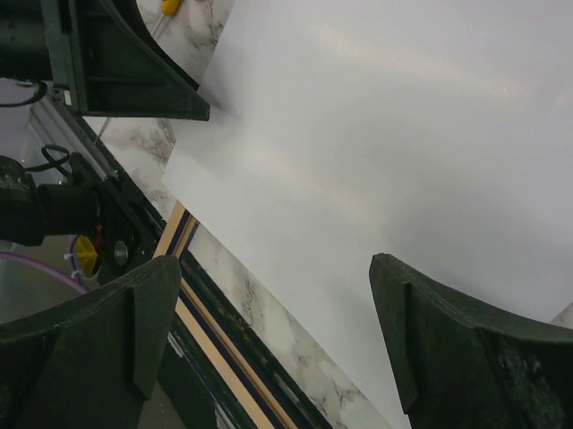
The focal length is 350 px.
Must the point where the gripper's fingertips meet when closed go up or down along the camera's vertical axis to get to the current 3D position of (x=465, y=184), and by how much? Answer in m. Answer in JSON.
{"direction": "up", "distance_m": 0.038}

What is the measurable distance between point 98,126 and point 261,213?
306mm

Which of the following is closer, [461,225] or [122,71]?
[461,225]

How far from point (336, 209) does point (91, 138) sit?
386 mm

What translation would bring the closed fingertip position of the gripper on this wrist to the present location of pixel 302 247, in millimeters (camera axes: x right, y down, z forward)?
(16, 4, 121)

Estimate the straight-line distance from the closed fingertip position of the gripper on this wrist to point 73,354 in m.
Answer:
0.084

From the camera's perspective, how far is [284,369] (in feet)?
0.929

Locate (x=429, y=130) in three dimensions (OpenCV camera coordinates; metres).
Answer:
(0.085, -0.052, 0.213)

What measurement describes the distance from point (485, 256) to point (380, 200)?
7.0 centimetres

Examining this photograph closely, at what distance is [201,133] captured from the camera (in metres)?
0.330

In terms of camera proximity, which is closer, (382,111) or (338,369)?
(382,111)

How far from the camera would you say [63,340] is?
7.3cm

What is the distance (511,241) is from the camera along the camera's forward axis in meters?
0.188

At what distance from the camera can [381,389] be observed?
23.4 cm

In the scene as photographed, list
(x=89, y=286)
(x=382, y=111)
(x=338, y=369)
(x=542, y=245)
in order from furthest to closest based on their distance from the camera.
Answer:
(x=89, y=286), (x=338, y=369), (x=382, y=111), (x=542, y=245)

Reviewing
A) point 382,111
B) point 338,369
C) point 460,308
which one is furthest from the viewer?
point 338,369

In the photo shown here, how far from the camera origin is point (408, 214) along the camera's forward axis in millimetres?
222

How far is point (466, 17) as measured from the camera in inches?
7.86

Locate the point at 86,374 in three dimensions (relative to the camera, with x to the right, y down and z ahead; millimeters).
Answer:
(-47, 37, 81)

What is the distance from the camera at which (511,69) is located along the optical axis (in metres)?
0.187

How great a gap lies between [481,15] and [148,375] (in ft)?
0.788

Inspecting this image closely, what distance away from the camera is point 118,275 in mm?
427

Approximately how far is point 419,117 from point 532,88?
0.192 ft

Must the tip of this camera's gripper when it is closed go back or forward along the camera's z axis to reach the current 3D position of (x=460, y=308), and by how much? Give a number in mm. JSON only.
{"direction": "back", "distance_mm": 65}

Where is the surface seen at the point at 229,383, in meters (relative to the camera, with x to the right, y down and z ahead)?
(-0.050, 0.141, 0.294)

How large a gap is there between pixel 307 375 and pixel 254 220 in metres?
0.130
